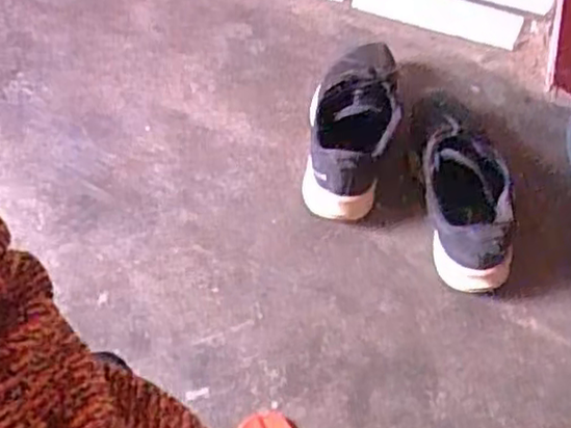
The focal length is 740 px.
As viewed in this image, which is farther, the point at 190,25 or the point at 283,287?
the point at 190,25

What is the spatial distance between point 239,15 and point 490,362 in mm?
584

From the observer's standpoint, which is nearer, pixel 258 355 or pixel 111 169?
pixel 258 355

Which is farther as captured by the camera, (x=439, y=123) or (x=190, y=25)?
(x=190, y=25)

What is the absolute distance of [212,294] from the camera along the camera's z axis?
2.641ft

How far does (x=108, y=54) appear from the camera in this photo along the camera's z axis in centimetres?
98.5

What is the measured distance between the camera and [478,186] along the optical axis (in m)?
0.798

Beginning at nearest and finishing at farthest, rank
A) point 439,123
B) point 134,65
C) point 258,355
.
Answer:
point 258,355, point 439,123, point 134,65

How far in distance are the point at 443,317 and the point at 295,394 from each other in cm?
18.1

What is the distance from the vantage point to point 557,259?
33.17 inches

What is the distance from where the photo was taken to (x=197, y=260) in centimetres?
82.6

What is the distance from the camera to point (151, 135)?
36.03 inches

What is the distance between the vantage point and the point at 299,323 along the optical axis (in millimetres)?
787

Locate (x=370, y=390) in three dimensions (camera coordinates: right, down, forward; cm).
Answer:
(8.7, 18.0, 74.8)

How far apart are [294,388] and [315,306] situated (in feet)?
0.304

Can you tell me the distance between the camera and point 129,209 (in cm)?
85.6

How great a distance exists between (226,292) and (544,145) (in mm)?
452

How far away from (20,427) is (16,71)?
810 mm

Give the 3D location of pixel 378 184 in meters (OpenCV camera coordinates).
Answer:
(0.102, -0.033, 0.809)

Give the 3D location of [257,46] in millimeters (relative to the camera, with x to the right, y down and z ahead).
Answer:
(-38, -230, 1007)

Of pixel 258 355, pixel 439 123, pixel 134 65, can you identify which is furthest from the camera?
pixel 134 65

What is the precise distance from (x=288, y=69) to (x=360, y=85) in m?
0.157

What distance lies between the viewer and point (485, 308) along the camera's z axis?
80.4 centimetres
